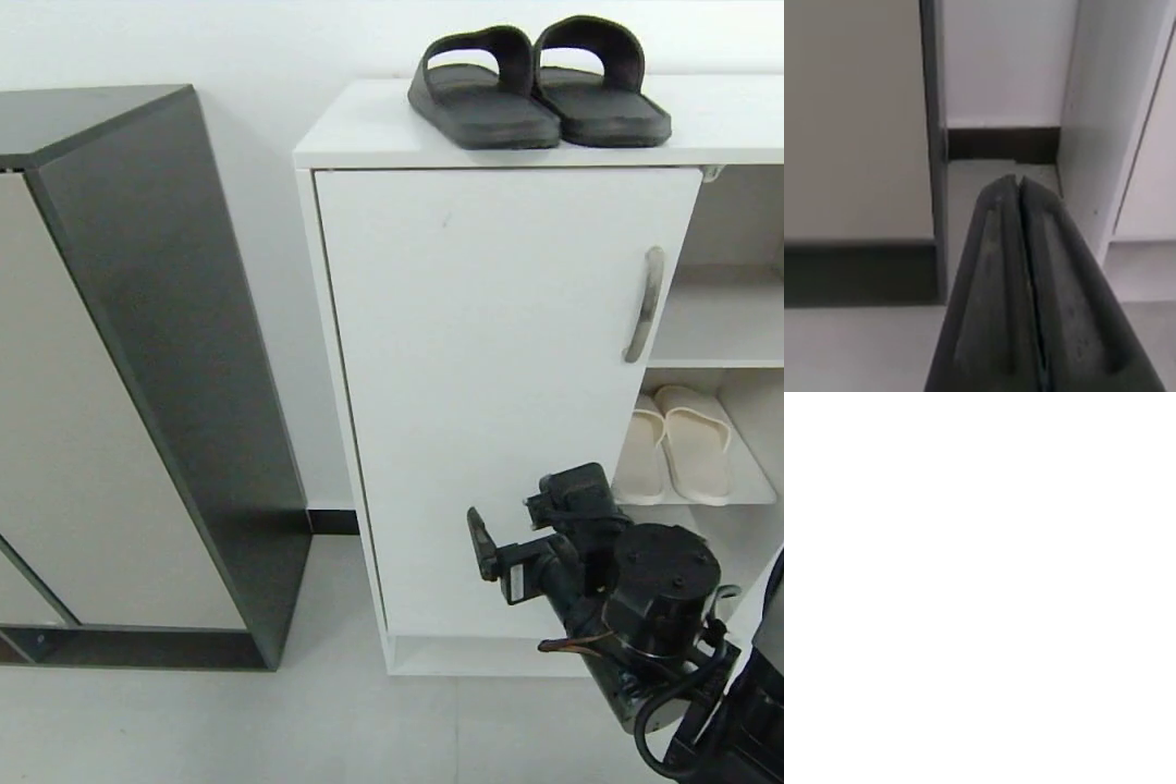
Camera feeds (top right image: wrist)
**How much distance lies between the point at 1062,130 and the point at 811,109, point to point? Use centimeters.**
42.3 centimeters

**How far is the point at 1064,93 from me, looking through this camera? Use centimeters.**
79.7 centimeters

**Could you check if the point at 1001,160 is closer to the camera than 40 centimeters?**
No

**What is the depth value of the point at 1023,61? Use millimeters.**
764 millimeters

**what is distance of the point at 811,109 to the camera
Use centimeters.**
48.0 centimeters

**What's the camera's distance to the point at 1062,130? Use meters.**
0.819 meters

